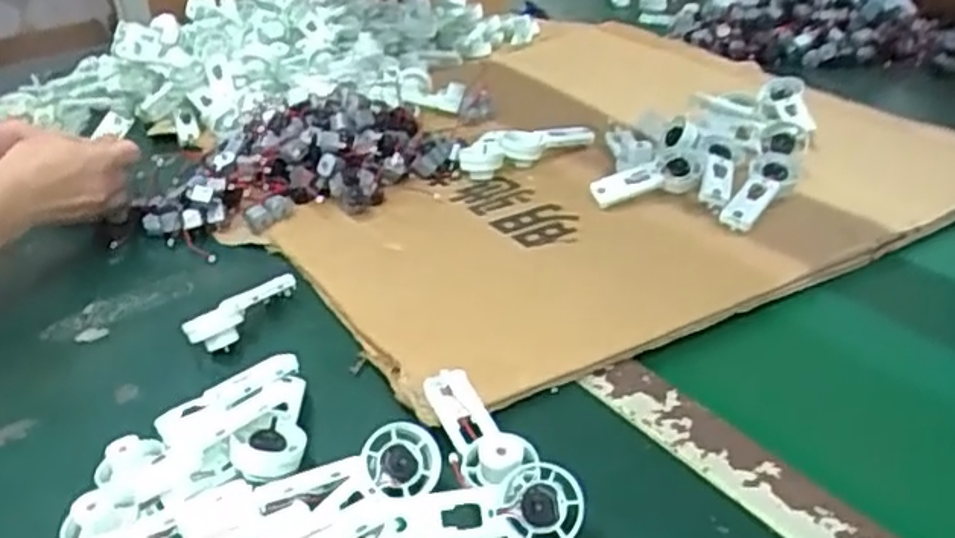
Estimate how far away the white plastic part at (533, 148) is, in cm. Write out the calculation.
Endpoints: (459, 168), (590, 128)
True size ~ 12.3 cm
Apparent size = sqrt((590 - 459)**2 + (168 - 128)**2) = 137 px
Focal length ~ 890 px
Distance = focal length * true size / apparent size = 890 * 12.3 / 137 = 79.9 cm
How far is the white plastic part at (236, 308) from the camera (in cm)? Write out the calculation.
Endpoints: (190, 343), (296, 282)
True size ~ 8.7 cm
Apparent size = sqrt((296 - 190)**2 + (343 - 282)**2) = 122 px
Distance = focal length * true size / apparent size = 890 * 8.7 / 122 = 63.5 cm
